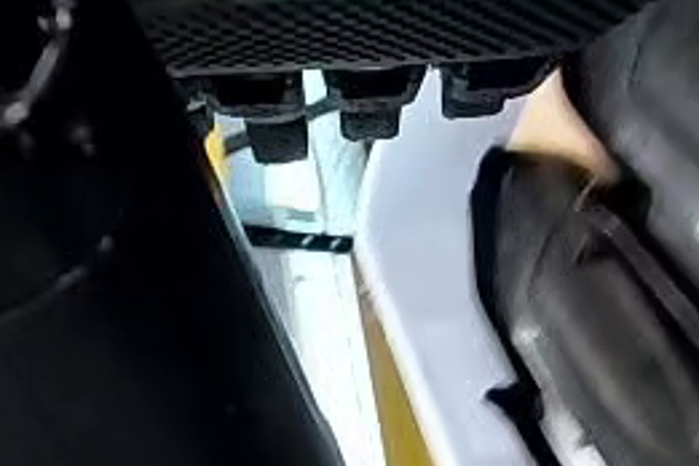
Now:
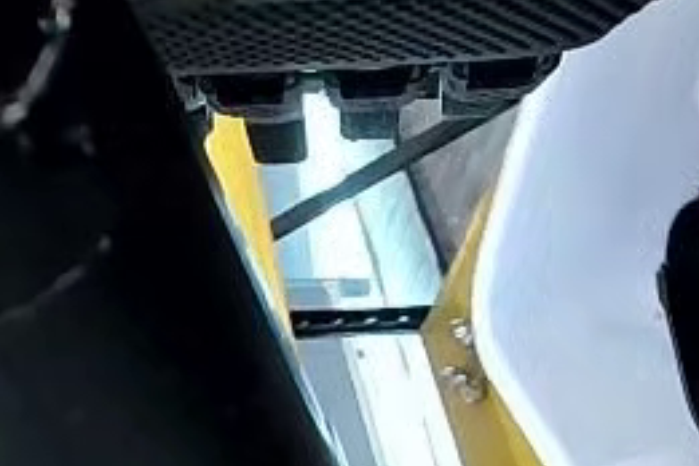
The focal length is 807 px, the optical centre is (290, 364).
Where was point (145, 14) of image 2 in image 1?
on the gripper
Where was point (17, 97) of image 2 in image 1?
on the gripper
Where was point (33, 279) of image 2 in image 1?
on the gripper
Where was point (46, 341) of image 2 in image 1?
on the gripper
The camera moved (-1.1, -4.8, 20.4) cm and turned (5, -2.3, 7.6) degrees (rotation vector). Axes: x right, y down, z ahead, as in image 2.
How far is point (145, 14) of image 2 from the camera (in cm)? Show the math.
Match in image 1: it moves with the camera, so can't triangulate
Depth ≈ 7.0 cm
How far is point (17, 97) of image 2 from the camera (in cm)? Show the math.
Match in image 1: it moves with the camera, so can't triangulate
Depth ≈ 5.2 cm
